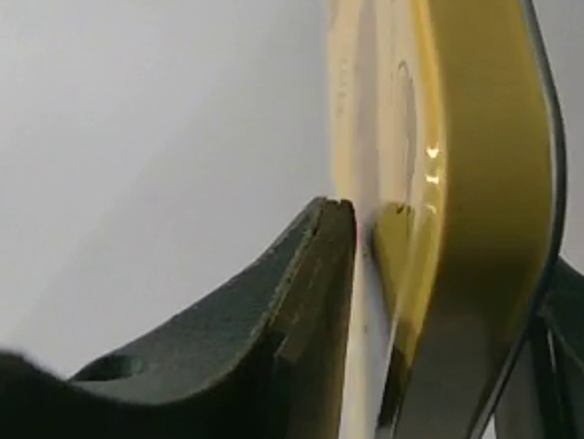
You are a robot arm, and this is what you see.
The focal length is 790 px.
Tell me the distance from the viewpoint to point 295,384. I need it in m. 0.093 m
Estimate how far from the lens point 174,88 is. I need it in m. 0.675 m
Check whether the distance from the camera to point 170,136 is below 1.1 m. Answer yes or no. yes
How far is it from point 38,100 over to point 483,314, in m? 0.665 m
